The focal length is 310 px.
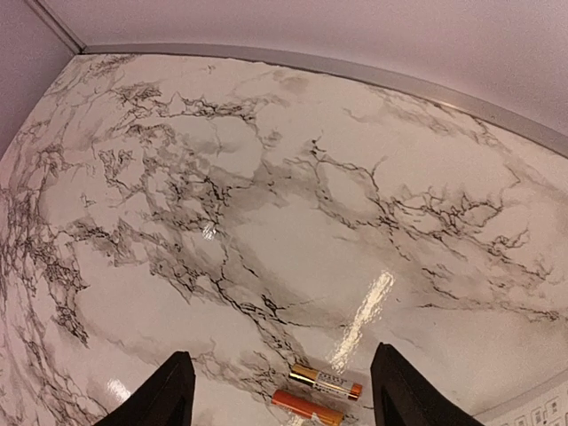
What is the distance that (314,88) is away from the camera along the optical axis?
253mm

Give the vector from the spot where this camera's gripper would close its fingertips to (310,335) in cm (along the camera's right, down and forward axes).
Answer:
(1.8, 2.4, 8.2)

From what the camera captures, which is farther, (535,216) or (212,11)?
(212,11)

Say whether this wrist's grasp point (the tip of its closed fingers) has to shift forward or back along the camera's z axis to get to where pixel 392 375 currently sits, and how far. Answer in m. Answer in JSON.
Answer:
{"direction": "back", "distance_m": 0.019}

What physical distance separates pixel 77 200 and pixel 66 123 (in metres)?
0.186

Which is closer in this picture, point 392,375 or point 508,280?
point 392,375

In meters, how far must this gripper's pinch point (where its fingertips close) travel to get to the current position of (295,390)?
0.091

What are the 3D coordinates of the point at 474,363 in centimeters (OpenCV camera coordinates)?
(11.5, 8.9, 13.8)

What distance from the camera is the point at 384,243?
0.604 feet

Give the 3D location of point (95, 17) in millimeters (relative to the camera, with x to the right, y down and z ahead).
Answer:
(-350, -373, 435)

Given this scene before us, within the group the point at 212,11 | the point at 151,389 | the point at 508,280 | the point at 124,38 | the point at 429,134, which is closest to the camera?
the point at 151,389

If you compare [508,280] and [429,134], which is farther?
[429,134]

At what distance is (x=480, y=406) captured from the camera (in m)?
0.126

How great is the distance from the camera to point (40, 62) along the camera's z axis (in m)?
0.517

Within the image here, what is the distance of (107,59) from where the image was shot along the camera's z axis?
436 millimetres

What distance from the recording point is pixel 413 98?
0.721ft

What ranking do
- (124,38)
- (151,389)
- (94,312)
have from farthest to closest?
1. (124,38)
2. (94,312)
3. (151,389)

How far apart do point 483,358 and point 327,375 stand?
94 mm

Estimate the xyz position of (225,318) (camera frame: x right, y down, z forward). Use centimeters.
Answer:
(-3.4, 7.2, 19.6)

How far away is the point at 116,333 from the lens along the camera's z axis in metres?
0.216

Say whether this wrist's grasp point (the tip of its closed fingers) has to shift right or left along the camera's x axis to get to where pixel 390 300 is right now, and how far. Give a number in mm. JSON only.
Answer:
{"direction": "right", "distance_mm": 66}

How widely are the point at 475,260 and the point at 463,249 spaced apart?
0.41 inches

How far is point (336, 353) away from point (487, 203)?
138 millimetres

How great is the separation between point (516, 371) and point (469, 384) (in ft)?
0.106

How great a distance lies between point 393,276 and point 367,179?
69mm

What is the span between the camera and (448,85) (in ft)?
0.737

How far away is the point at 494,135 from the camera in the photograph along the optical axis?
18.6 cm
